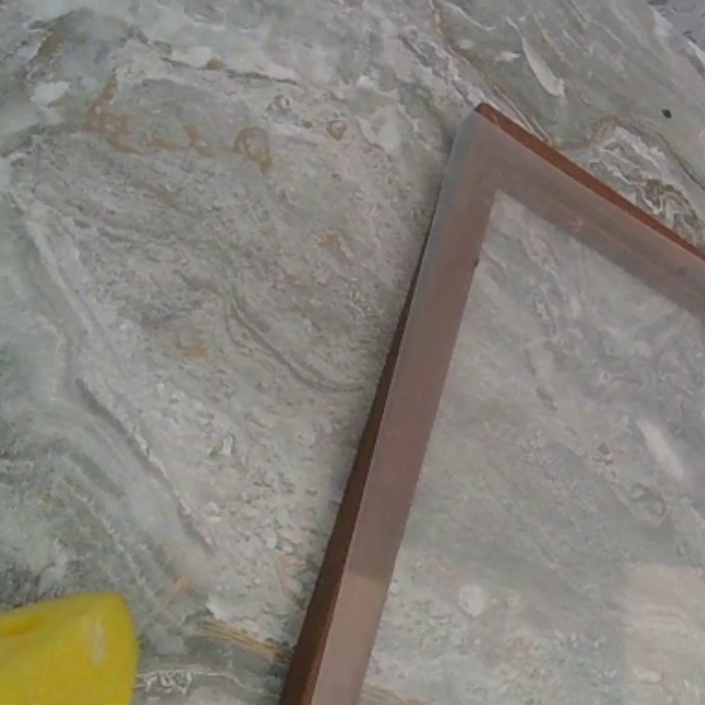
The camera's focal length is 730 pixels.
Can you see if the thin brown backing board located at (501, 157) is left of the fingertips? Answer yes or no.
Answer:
No.
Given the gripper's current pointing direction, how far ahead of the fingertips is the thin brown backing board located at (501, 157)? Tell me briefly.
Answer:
Roughly 243 millimetres.
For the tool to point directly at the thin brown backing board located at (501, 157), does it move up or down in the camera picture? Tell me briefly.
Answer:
In the picture, up.
